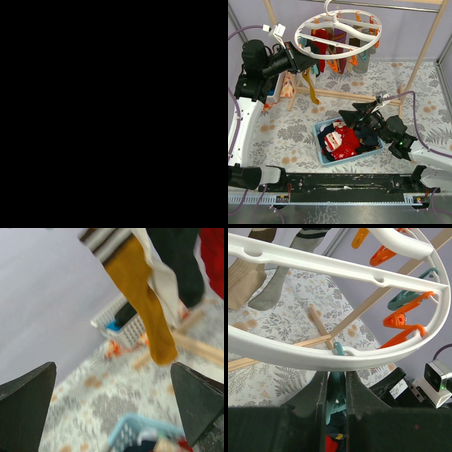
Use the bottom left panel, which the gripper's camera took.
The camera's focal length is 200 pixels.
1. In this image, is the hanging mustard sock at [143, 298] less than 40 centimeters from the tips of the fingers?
Yes
